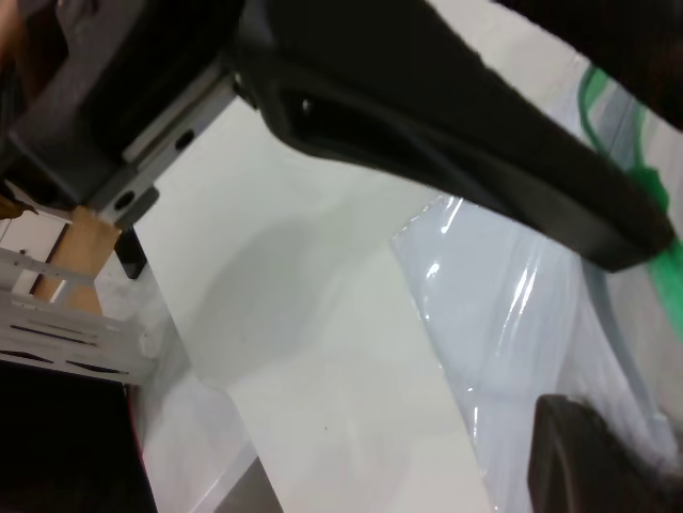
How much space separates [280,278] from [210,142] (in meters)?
0.209

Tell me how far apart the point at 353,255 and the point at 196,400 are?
2.176 ft

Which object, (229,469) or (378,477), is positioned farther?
(229,469)

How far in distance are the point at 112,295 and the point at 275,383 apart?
3.248ft

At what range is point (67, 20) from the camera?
1.280 m

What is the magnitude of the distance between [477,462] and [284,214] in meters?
0.258

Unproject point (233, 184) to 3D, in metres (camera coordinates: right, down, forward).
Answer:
(-0.093, -0.071, 0.589)

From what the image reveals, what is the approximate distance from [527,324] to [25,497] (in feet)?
2.768

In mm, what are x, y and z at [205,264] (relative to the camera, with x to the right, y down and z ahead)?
(-117, 2, 583)

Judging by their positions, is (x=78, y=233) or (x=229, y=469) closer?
(x=229, y=469)

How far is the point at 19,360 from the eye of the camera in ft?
3.382

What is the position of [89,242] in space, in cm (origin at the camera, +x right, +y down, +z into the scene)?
(-104.9, -8.6, 278.0)

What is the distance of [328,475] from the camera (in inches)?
15.99

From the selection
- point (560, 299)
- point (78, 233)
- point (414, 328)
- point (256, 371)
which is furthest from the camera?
point (78, 233)

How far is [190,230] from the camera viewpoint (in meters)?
0.621

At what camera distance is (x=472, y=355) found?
357 mm

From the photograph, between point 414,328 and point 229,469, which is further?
point 229,469

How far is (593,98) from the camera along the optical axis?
0.336 meters

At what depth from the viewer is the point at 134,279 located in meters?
1.313

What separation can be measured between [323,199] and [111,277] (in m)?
1.019

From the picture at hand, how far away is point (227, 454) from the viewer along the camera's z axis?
3.067 ft

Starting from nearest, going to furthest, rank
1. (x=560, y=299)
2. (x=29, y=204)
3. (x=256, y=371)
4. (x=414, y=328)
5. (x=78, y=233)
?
(x=560, y=299) < (x=414, y=328) < (x=256, y=371) < (x=29, y=204) < (x=78, y=233)

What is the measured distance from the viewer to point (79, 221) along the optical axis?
2944 mm
